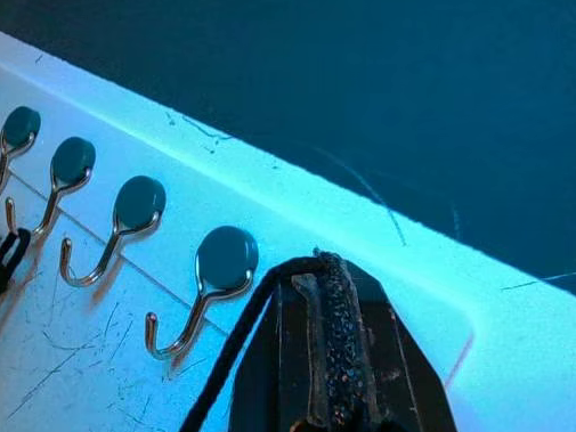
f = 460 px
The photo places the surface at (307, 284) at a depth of nine centimetres.
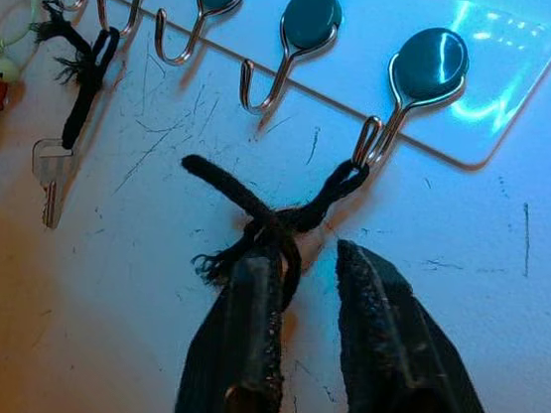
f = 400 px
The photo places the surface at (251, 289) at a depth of eight centimetres.
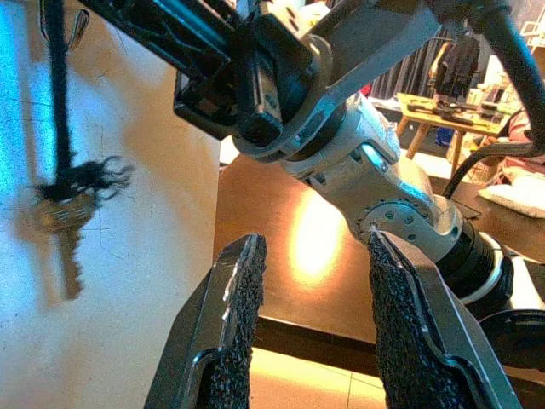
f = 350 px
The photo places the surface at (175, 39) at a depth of ten centimetres.
